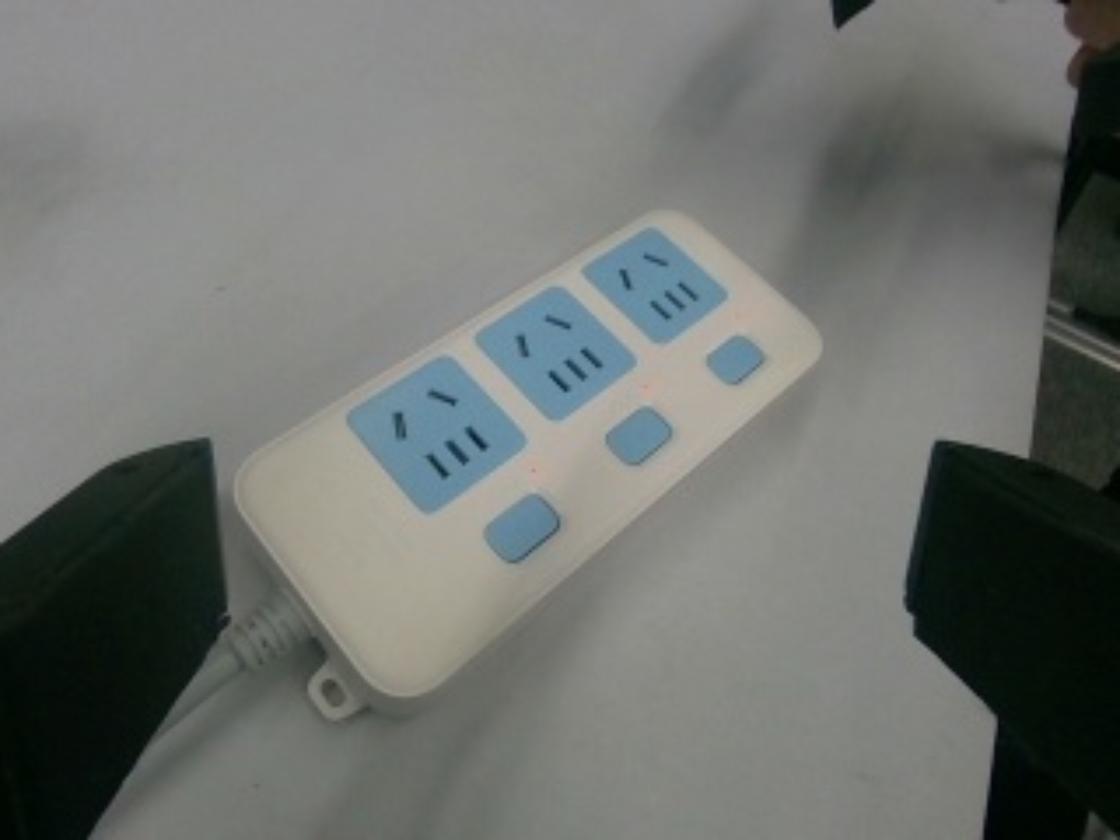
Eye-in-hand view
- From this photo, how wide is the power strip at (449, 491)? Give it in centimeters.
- roughly 6.8 cm
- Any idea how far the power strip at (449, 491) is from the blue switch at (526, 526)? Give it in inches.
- roughly 0.8 in
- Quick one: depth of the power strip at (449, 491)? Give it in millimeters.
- roughly 184 mm
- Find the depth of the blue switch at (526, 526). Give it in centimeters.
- roughly 18.3 cm
